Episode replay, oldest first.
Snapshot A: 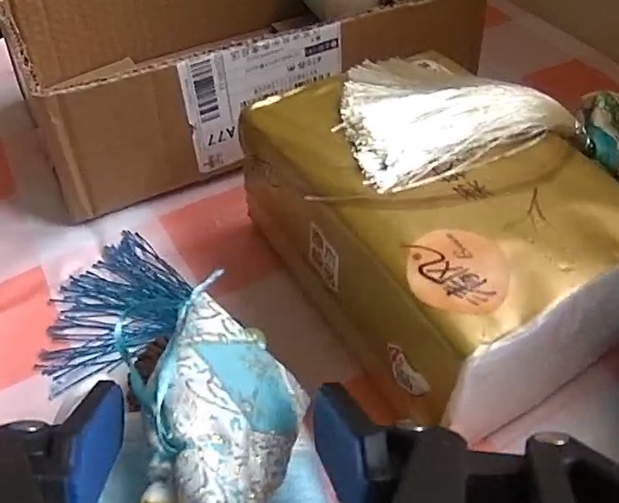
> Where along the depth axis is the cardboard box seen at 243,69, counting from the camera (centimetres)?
around 25.8 cm
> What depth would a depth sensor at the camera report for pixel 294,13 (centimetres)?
around 39.7 cm
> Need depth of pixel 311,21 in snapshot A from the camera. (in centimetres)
around 39.2 cm
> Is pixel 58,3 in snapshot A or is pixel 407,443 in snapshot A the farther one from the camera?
pixel 58,3 in snapshot A
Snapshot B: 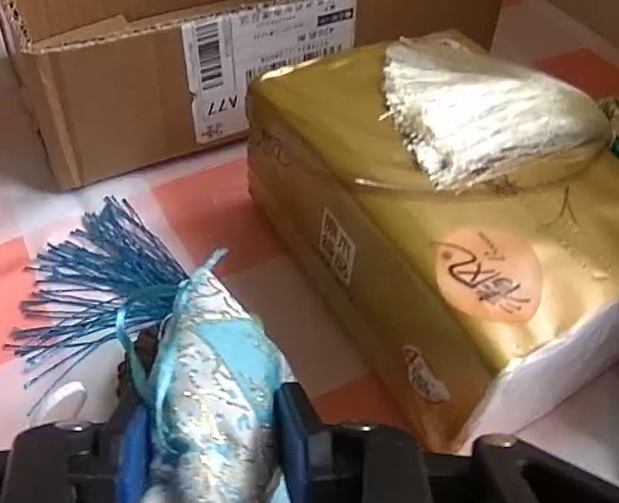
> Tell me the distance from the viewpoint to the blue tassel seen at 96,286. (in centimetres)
around 22.2 cm
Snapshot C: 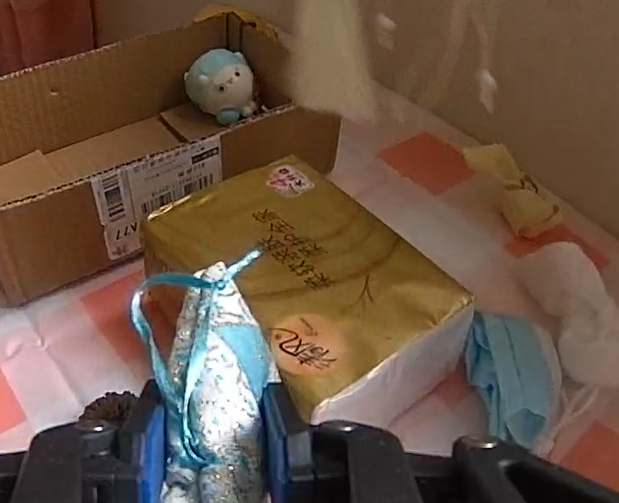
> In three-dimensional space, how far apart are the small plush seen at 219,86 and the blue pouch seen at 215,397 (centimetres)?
around 33.1 cm
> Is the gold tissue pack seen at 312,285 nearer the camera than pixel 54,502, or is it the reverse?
pixel 54,502
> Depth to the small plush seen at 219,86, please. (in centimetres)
around 42.6 cm
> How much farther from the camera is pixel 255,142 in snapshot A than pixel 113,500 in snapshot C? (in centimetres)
13.7 cm
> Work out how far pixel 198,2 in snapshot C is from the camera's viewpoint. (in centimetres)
around 68.6 cm
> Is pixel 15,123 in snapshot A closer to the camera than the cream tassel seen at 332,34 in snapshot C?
no
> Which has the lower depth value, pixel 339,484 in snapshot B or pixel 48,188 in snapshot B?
pixel 339,484 in snapshot B
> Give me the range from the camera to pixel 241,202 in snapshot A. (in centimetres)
around 28.3 cm
